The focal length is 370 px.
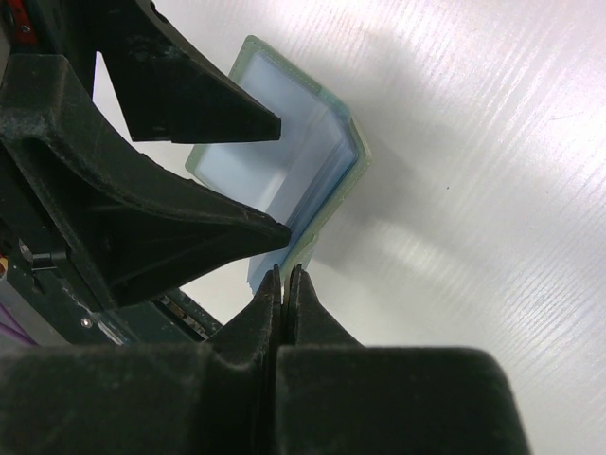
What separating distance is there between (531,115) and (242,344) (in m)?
0.178

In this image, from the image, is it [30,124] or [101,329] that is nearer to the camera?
[30,124]

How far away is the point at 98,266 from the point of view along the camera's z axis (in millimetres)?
118

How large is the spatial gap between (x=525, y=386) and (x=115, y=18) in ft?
0.877

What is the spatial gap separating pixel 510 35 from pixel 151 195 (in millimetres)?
178

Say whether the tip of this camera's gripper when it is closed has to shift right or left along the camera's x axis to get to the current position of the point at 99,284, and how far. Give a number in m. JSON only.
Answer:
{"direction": "left", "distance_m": 0.064}

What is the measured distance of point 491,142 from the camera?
0.188 m

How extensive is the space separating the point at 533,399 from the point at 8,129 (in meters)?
0.256

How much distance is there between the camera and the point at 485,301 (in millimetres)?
206

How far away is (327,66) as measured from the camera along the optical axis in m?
0.215

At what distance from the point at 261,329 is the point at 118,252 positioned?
7.4 cm

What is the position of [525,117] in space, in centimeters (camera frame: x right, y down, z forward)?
(10.8, -5.5, 18.0)

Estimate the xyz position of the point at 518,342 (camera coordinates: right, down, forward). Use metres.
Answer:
(0.118, 0.062, 0.203)

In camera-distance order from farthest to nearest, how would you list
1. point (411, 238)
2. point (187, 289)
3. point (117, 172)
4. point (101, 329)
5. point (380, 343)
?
1. point (101, 329)
2. point (187, 289)
3. point (380, 343)
4. point (411, 238)
5. point (117, 172)

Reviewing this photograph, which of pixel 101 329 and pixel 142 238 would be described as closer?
pixel 142 238

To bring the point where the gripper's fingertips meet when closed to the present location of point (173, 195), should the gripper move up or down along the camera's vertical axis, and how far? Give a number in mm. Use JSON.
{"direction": "up", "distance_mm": 30}

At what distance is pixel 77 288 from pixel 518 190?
0.200 m

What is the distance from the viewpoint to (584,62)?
0.166m

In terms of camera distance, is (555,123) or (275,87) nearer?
(555,123)

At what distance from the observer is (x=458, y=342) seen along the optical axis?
0.713ft

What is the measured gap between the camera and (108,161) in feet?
0.293

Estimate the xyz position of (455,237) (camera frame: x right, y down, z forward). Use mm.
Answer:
(83, 4, 205)

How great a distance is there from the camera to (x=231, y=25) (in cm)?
23.5

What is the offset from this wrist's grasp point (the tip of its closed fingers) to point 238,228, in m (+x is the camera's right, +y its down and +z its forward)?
(-0.021, -0.020, 0.000)

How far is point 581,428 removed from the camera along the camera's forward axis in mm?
199

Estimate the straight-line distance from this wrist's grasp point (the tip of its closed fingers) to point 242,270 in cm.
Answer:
13.3

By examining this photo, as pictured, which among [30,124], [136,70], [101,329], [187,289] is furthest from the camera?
[101,329]
